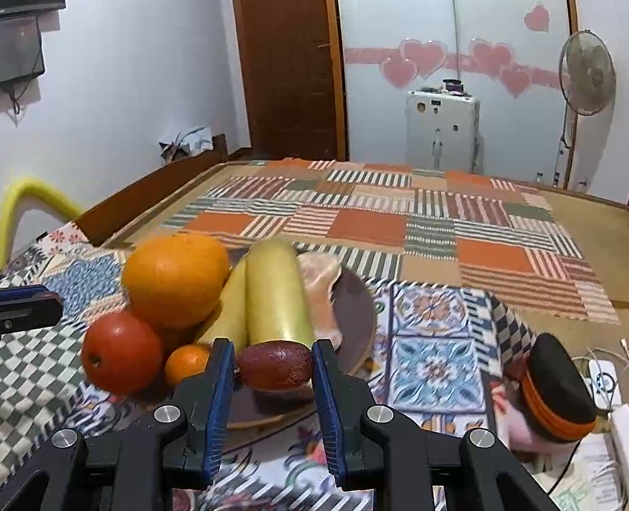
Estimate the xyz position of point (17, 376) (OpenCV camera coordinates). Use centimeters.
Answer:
(-24.8, 10.2, 19.3)

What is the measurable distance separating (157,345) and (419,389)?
162 millimetres

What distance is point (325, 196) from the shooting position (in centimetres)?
100.2

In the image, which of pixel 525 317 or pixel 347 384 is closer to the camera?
pixel 347 384

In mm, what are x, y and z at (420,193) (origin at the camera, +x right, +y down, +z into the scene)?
(330, -192, 1009)

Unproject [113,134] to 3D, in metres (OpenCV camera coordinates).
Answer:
(-1.007, -0.638, 1.449)

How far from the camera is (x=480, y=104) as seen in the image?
169.8cm

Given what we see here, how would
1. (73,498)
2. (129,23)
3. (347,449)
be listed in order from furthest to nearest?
1. (129,23)
2. (347,449)
3. (73,498)

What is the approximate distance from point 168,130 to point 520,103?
7.097ft

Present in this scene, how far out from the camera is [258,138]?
2822 millimetres

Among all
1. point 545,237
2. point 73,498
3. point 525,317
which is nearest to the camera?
point 73,498

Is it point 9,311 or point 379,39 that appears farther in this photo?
point 379,39

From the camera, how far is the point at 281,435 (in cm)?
17.5

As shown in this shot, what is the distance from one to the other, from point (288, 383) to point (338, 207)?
0.83m

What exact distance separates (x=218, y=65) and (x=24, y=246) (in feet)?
6.68

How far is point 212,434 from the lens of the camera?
0.07 m

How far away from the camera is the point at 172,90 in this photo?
1.86m

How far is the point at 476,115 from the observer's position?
1.47 m

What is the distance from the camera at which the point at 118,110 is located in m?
1.46

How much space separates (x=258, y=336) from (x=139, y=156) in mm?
1863

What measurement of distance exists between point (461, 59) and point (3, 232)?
7.883 ft

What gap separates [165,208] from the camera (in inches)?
39.37

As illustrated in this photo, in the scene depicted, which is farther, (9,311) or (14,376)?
(14,376)
